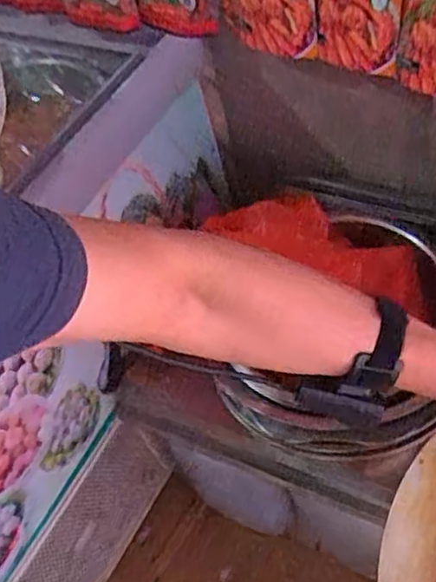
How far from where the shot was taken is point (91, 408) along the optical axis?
1.133 meters

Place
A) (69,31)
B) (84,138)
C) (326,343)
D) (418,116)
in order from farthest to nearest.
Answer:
(84,138) > (69,31) > (418,116) > (326,343)

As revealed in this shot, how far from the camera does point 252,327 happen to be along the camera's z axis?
450 mm

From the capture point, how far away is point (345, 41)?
38.06 inches

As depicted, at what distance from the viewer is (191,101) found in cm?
116.4

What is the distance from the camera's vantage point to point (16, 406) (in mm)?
976

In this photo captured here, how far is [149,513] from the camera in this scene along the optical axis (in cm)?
139.3

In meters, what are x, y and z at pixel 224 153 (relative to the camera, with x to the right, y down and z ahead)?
(0.015, -0.245, 1.206)

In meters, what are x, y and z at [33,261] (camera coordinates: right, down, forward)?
(-0.088, -0.014, 0.332)

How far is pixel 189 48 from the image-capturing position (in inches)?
43.94

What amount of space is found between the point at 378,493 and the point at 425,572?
42.3 centimetres

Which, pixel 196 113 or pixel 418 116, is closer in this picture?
pixel 418 116

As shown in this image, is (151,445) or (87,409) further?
(151,445)

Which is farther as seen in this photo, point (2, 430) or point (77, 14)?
point (77, 14)

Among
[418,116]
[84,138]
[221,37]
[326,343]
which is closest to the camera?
[326,343]

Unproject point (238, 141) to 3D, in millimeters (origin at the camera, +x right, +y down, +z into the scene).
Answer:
(39, -260, 1184)

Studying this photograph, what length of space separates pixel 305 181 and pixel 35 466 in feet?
2.134

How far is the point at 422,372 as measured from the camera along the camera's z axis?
46.9 centimetres

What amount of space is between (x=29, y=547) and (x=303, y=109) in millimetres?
839

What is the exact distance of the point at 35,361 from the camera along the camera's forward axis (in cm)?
97.5

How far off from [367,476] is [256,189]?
553mm

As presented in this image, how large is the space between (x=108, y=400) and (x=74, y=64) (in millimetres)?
606

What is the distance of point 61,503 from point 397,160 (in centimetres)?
79.8
